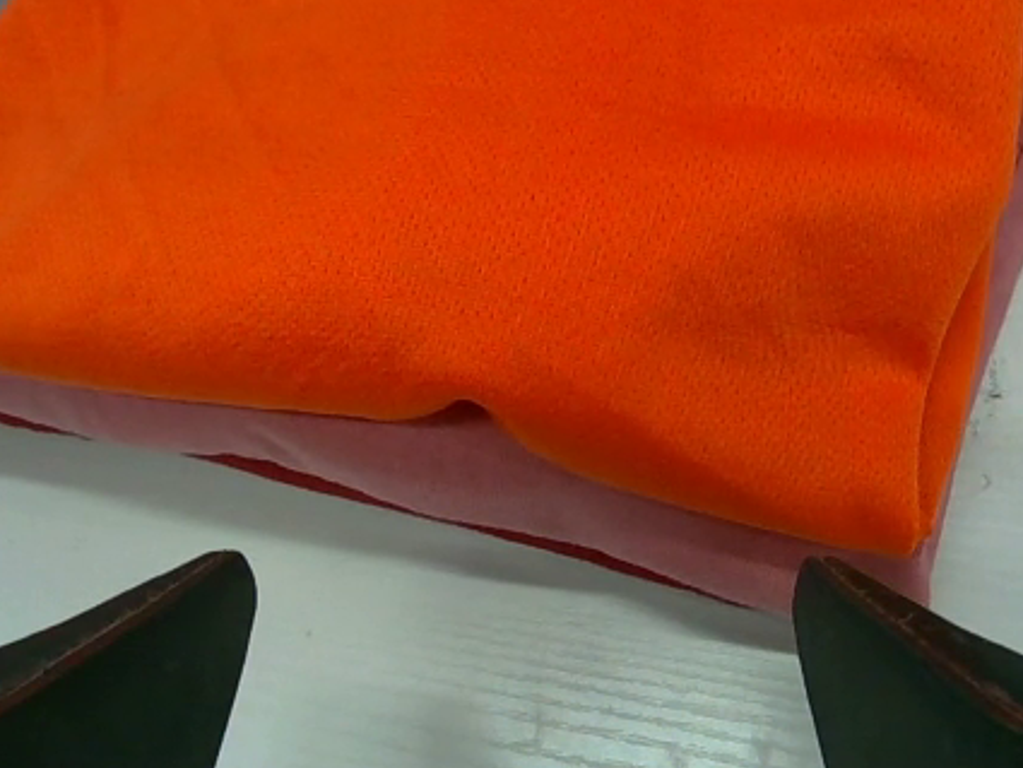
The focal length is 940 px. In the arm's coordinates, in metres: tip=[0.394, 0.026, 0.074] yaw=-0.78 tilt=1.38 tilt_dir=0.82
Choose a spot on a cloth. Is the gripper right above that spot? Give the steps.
Cloth: at (627, 164)
Spot straight below the gripper: (576, 677)
Offset right in the image ~ 0.022 m
Offset up in the image ~ 0.054 m
Image right, in the arm's axes = (cos(yaw), sin(yaw)) = (cos(-0.78), sin(-0.78)) = (0.711, -0.703)
Image up, in the arm's axes = (-sin(yaw), cos(yaw)) = (0.703, 0.711)
Move = offset right * image right + offset up * image up = 0.022 * (0.711, -0.703) + 0.054 * (0.703, 0.711) = (0.054, 0.023) m
Target = tip + move = (0.394, 0.026) + (0.054, 0.023) = (0.448, 0.049) m
Distance to move = sqrt(0.054**2 + 0.023**2) = 0.059 m
Lined up (within 0.02 m)? 0.059 >= 0.02, so no
